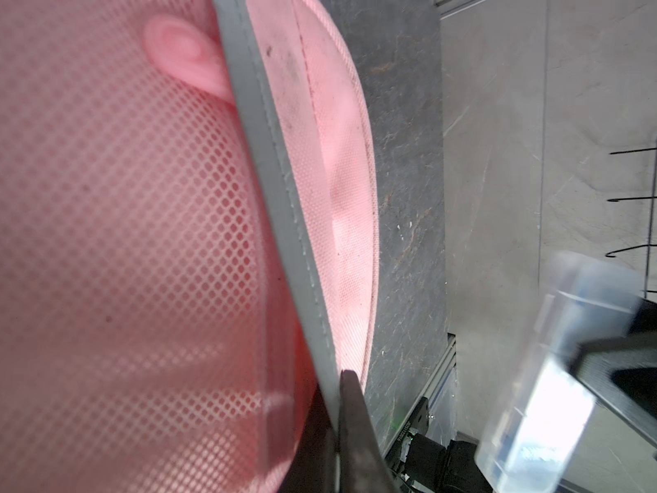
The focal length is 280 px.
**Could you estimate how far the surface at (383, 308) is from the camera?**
The surface at (383, 308) sits about 16.8 in away.

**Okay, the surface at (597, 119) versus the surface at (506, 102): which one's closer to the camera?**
Going with the surface at (597, 119).

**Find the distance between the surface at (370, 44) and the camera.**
Approximately 14.1 in.

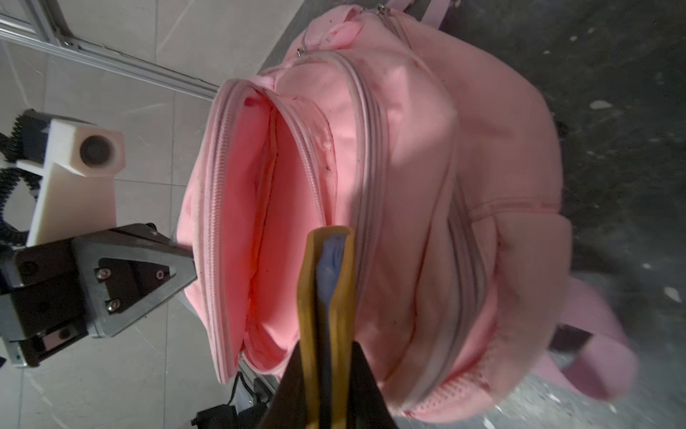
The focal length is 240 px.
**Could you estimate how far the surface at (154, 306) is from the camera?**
The surface at (154, 306) sits about 6.4 in away.

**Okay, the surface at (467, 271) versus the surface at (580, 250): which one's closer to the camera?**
Going with the surface at (467, 271).

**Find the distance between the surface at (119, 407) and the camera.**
Approximately 23.2 in.

